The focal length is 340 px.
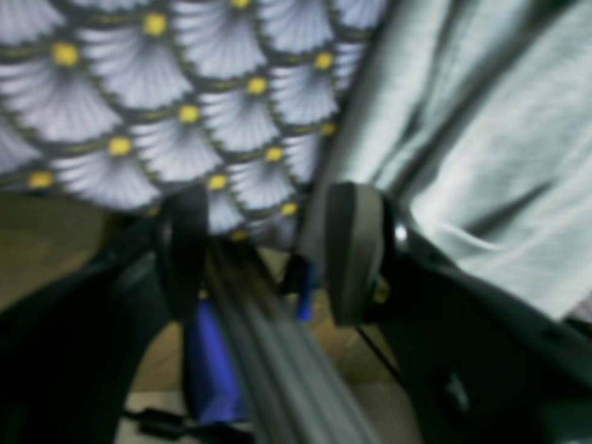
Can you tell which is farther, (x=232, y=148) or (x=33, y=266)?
(x=33, y=266)

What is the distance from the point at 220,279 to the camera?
368mm

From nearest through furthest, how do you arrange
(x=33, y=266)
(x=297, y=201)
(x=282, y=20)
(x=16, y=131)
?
(x=16, y=131) < (x=282, y=20) < (x=297, y=201) < (x=33, y=266)

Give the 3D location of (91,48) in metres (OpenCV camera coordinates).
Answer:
(-0.061, -0.052, 0.096)

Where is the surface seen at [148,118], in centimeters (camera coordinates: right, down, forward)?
(-5.1, -3.6, 11.3)

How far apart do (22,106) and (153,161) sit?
4.1 centimetres

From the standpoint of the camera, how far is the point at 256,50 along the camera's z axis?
11.8 centimetres

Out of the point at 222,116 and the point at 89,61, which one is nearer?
the point at 89,61

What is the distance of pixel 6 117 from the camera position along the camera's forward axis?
0.093 metres

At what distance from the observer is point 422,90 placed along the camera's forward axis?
13.0 cm

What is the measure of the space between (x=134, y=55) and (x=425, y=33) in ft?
0.329

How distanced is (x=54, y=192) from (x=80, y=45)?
0.048m

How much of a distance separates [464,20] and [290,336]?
0.844ft

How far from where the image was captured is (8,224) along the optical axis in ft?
2.523

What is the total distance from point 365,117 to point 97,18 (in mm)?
96

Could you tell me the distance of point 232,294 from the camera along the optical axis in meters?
0.345

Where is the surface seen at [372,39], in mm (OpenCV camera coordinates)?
(30, -73, 137)

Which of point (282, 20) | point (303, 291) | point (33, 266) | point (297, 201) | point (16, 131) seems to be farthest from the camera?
point (33, 266)

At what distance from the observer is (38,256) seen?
0.835 metres

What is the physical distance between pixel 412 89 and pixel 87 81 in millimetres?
112

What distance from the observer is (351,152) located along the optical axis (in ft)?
0.456

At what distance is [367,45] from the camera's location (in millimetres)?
137
